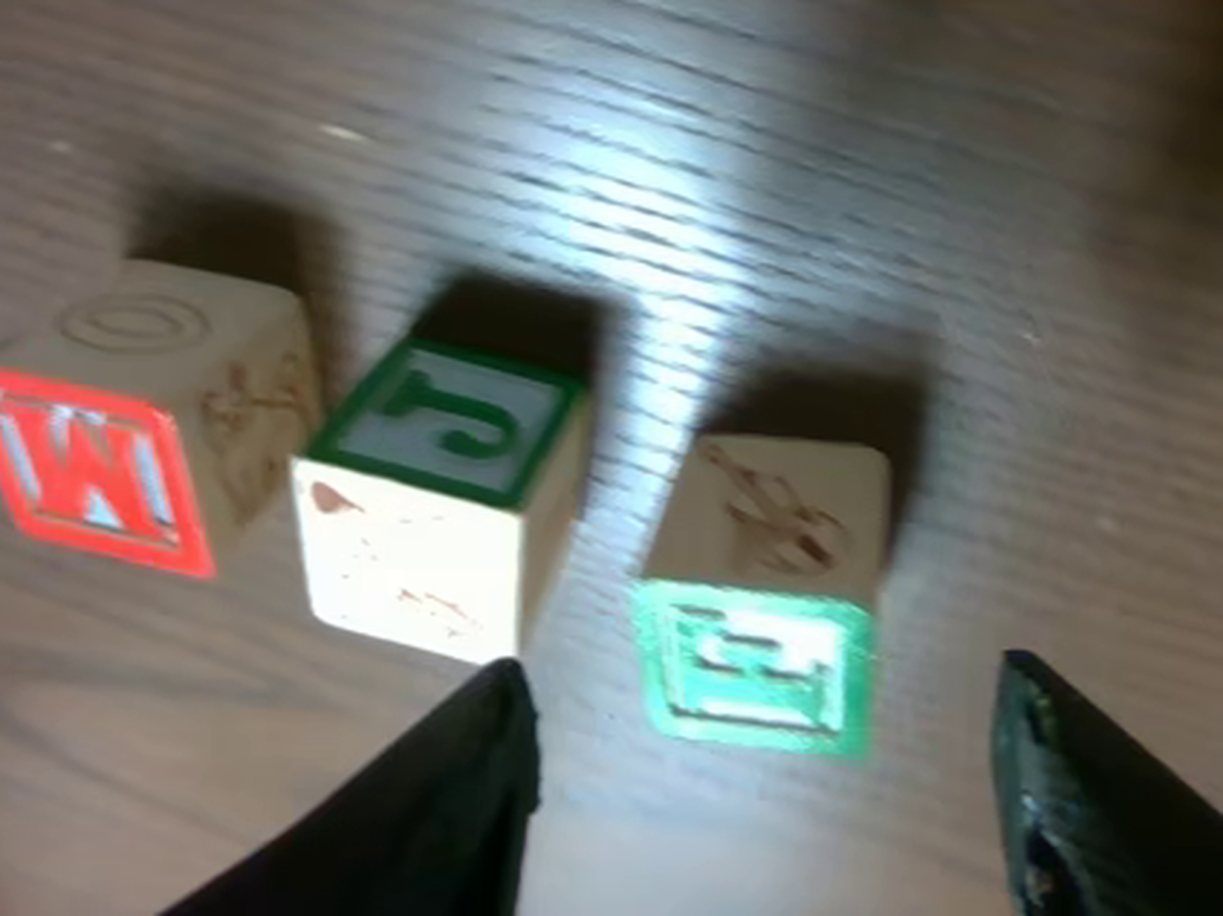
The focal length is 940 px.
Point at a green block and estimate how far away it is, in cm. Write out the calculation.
Location: (758, 657)
Edge pixels: (642, 656), (872, 681)
Apparent size = √((872 − 642)² + (681 − 656)²) = 231 px
Physical size ≈ 2.9 cm
Distance = focal length × physical size ÷ apparent size = 940 × 2.9 ÷ 231 = 11.8 cm
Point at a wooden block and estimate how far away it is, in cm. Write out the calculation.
Location: (443, 469)
Edge pixels: (396, 639), (471, 354)
Apparent size = √((471 − 396)² + (639 − 354)²) = 295 px
Physical size ≈ 4.0 cm
Distance = focal length × physical size ÷ apparent size = 940 × 4.0 ÷ 295 = 12.7 cm
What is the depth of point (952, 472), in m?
0.13
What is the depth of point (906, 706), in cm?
16.3
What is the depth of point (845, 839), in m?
0.19
